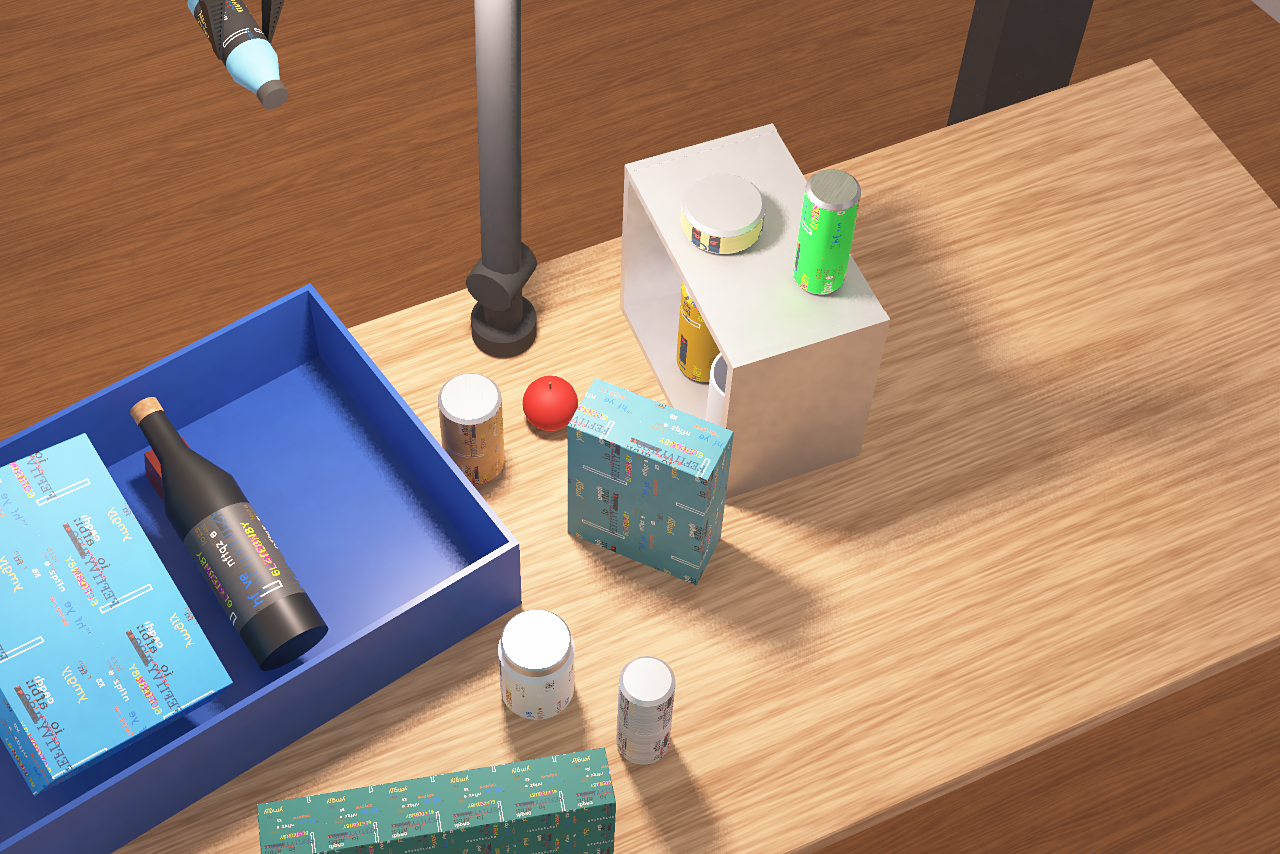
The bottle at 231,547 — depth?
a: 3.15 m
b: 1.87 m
b
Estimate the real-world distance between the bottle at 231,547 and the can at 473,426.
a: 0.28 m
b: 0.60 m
a
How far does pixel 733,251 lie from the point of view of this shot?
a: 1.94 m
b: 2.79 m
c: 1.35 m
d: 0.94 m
a
